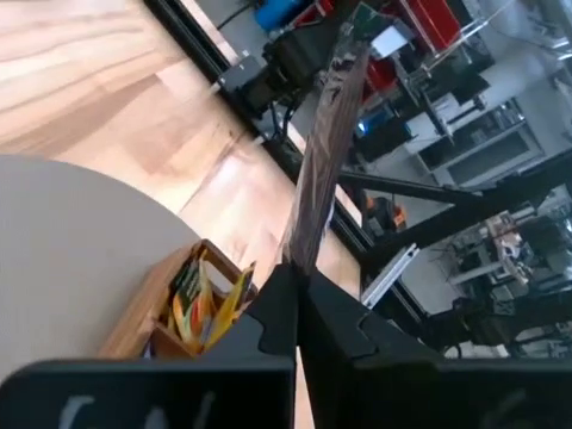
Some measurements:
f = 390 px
Which is closer to the camera if you compare point x=49, y=284 and point x=461, y=79? Point x=49, y=284
Is point x=405, y=254 out past 160 centimeters from the camera? (Y/N) N
Based on this photo, what's the distance between point x=405, y=254 and point x=299, y=44? 39.0 centimeters
What distance is point x=299, y=44 from the camera at? 54.8 centimeters
Say how far point x=49, y=284 is from point x=125, y=279. 6.1 centimeters
Find the distance between point x=455, y=48 and the camera. 411.0 centimeters
